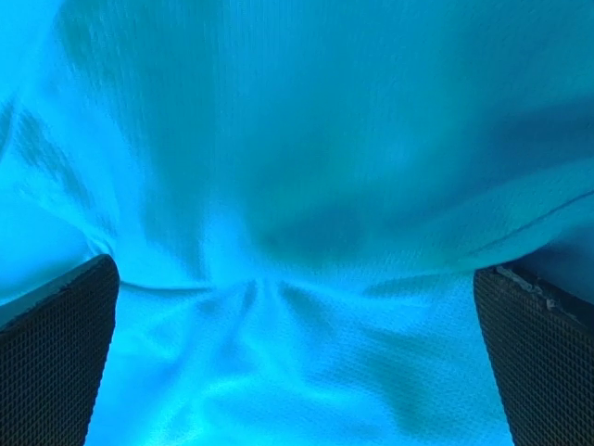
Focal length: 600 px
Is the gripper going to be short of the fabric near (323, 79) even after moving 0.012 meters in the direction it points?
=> Yep.
